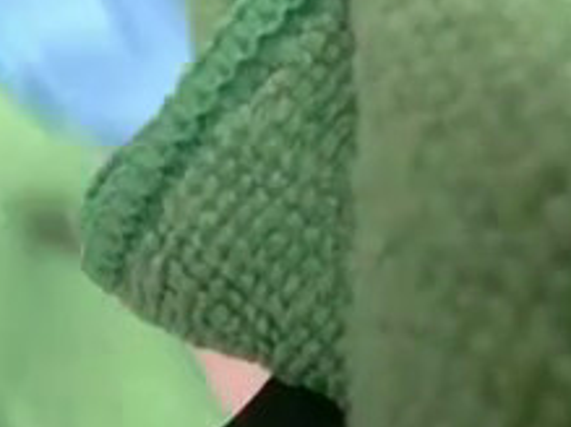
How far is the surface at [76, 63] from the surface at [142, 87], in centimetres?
About 2.6 cm apart.
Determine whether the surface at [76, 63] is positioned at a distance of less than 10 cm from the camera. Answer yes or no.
no
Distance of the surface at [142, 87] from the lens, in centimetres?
Roughly 31.6 cm.
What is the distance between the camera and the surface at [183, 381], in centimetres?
The depth is 31.6 cm.
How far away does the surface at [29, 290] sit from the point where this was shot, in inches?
About 10.1 in.
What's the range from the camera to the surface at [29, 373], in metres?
Somewhere near 0.264 m.
